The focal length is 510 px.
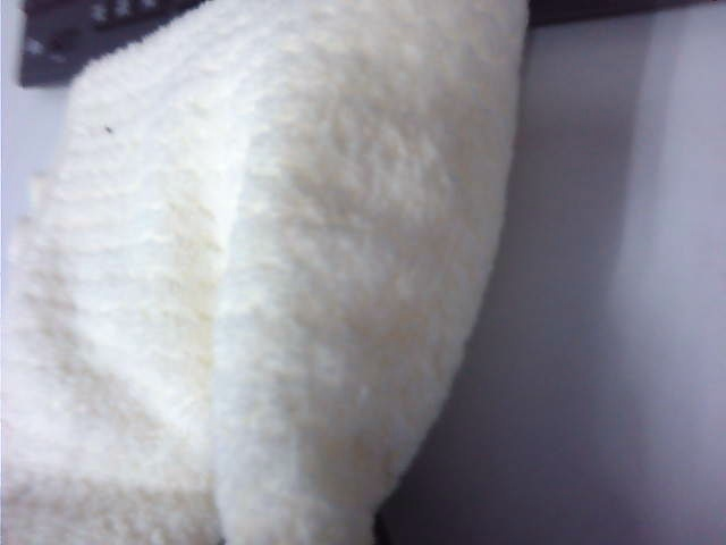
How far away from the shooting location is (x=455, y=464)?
0.421ft

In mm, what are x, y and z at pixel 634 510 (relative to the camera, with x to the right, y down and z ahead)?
(55, 50, 108)

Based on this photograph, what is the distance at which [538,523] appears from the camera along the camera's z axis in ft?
0.381

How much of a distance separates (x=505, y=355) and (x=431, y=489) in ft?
0.125

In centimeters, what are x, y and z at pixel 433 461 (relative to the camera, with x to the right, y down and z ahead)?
(1.6, 4.8, 13.1)

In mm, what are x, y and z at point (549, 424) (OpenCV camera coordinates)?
(42, 36, 120)

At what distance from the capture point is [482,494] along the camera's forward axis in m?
0.124

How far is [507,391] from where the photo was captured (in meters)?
0.127

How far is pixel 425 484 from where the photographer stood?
0.130 metres

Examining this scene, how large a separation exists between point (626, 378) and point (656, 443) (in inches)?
0.56

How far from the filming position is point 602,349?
11.8 centimetres

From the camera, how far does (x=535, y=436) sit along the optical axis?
121mm

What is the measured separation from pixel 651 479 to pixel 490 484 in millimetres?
35

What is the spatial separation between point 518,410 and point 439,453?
2.3cm

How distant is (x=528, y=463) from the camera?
0.121 m

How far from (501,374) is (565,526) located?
35 mm

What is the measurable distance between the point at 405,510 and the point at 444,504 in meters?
0.010

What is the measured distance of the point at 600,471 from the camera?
4.45 inches
